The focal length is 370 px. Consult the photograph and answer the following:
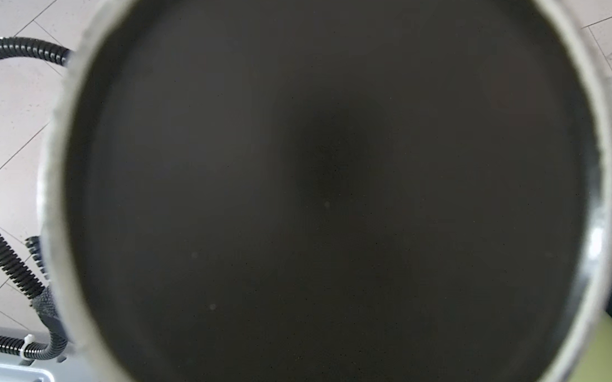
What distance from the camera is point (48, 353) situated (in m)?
0.280

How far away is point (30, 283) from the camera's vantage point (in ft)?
0.786

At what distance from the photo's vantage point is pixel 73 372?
0.902ft

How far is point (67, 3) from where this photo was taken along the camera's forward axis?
691 millimetres

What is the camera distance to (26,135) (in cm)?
68.6
